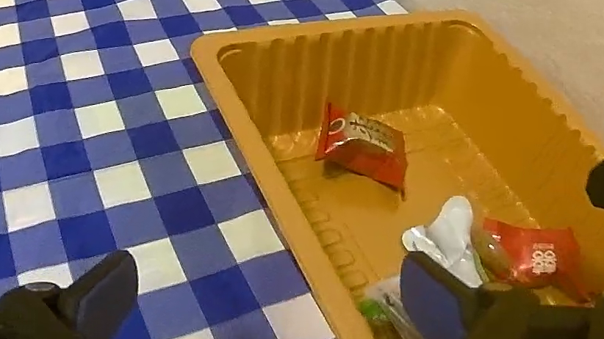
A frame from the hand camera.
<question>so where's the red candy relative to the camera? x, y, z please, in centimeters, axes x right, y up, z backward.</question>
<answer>(14.6, -7.1, -27.2)</answer>
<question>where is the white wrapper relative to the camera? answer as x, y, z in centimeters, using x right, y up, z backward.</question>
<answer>(9.2, -5.8, -27.5)</answer>
